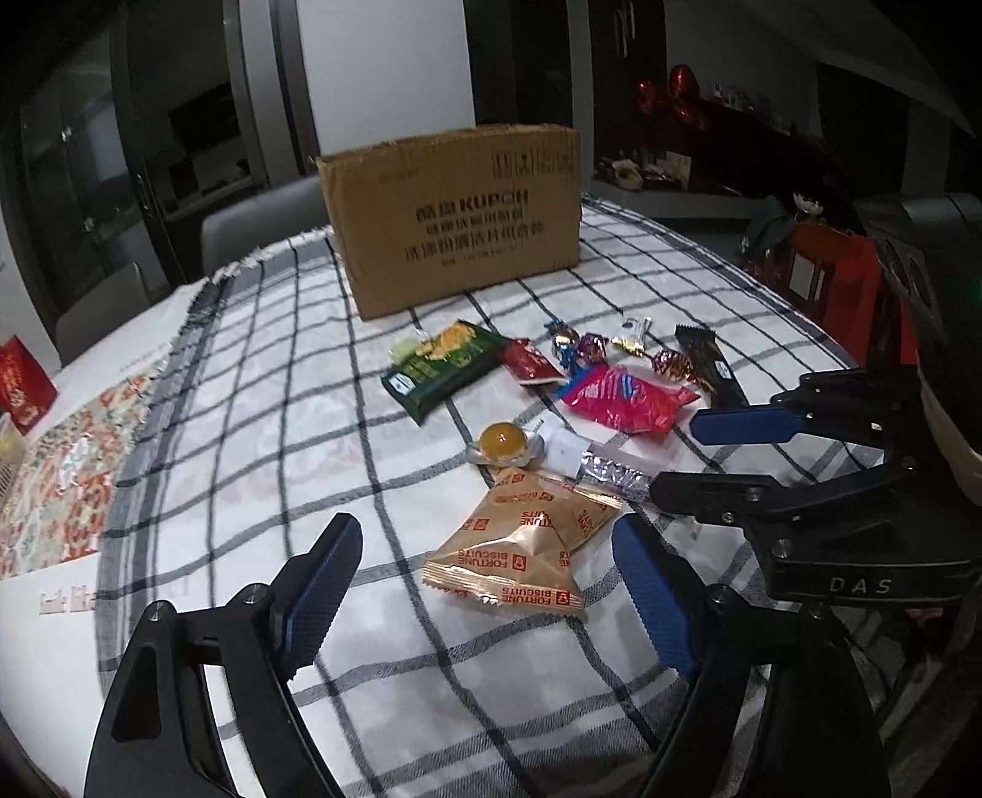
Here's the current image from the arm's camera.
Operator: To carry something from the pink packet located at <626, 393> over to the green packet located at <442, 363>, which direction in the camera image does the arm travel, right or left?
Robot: Left
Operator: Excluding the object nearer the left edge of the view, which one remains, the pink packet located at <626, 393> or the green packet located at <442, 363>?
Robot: The pink packet
